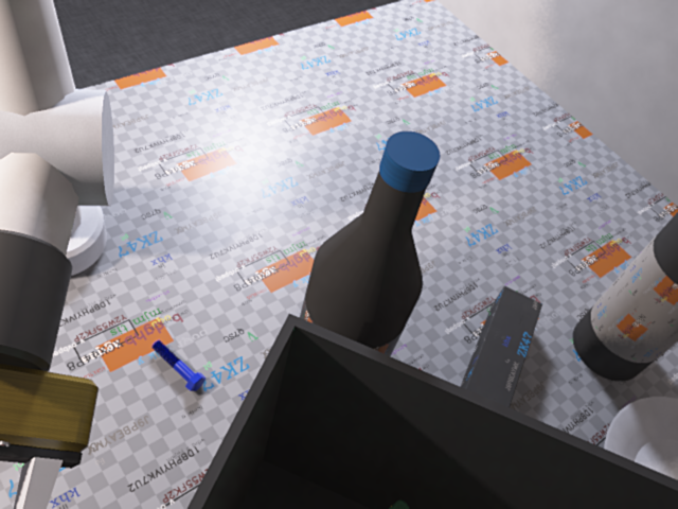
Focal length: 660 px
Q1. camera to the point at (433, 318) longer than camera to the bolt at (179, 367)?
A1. Yep.

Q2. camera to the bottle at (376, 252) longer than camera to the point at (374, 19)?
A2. Nope.

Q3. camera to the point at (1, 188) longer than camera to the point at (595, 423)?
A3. Nope.

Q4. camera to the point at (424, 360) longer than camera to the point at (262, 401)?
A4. Yep.

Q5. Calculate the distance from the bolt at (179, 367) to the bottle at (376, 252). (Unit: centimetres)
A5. 25.3 centimetres.

